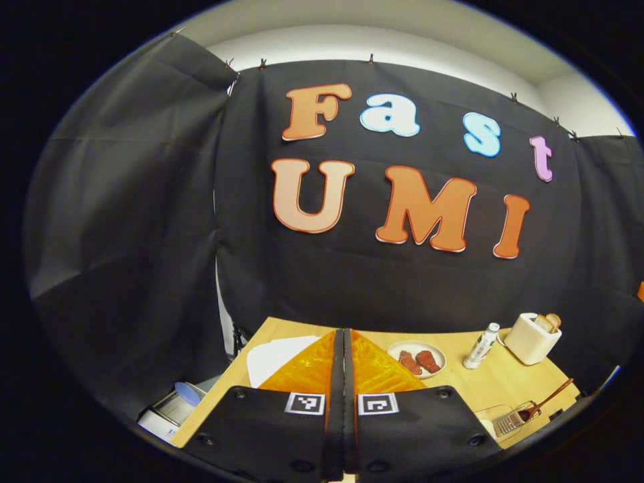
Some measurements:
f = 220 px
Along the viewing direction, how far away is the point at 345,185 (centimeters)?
72.6 centimeters.
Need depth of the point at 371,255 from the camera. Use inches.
29.2 inches.
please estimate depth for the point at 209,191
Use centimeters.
84.5 centimeters.
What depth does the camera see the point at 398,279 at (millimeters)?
733 millimeters.
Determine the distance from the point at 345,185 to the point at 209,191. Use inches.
23.7 inches.
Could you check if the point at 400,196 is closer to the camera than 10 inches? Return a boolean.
False
